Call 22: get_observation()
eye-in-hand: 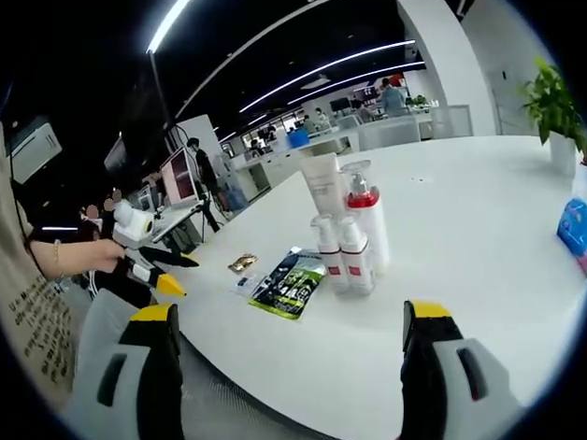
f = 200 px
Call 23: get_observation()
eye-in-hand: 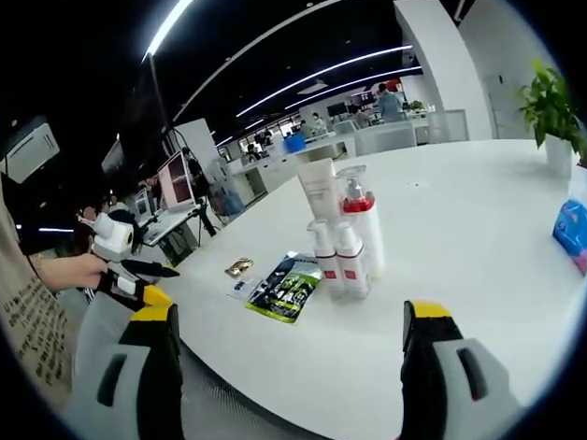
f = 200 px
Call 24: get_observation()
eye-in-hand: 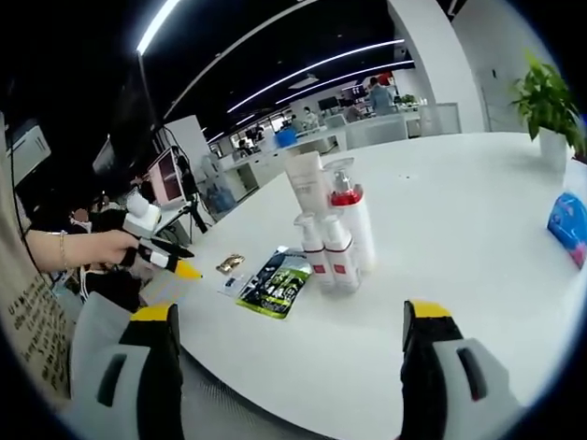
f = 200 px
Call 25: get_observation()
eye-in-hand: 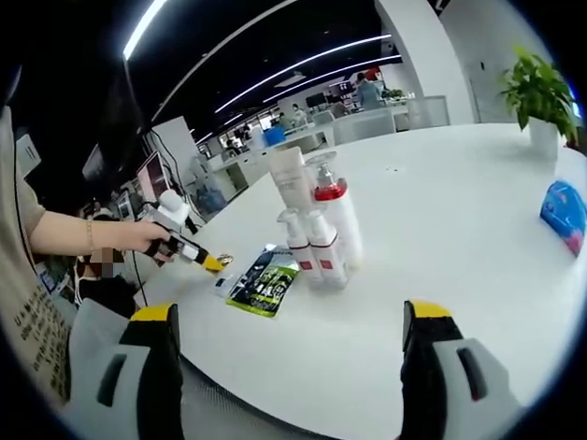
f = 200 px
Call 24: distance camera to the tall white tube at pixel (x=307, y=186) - 9.9 in
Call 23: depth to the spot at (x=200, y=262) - 21.8 in
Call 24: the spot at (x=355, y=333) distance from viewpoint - 7.7 in
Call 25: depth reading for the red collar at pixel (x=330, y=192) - 8.9 in
